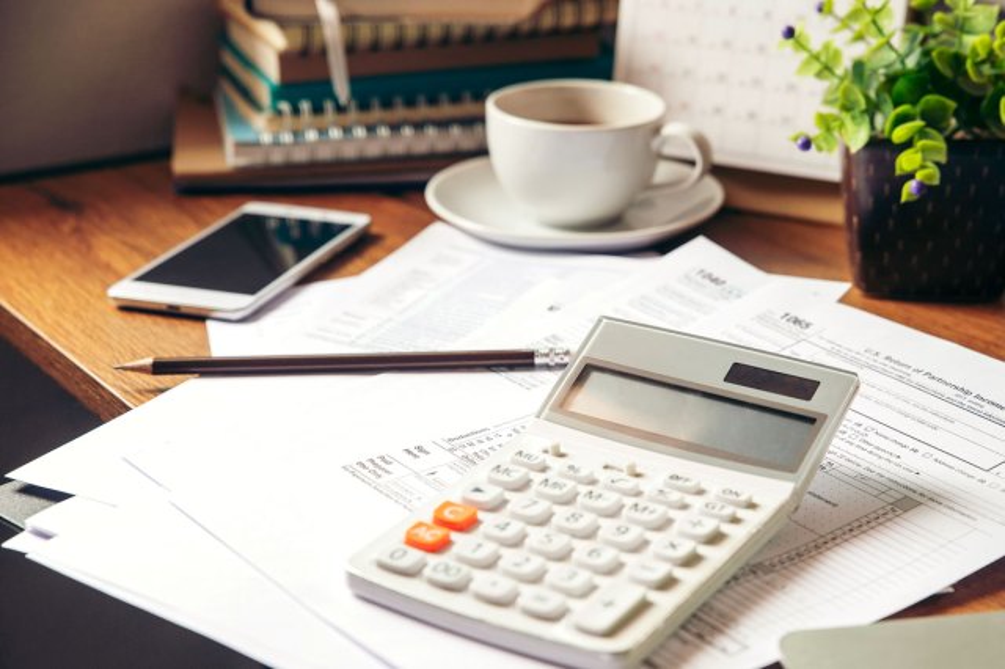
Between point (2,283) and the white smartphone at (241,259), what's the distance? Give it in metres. Straight line: 0.109 metres.
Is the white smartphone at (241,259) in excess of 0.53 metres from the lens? Yes.
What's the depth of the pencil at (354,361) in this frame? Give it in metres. Maybe 0.753 metres.
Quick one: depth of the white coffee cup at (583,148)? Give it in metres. It's roughly 0.854 metres from the lens.
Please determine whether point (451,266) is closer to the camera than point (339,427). No.
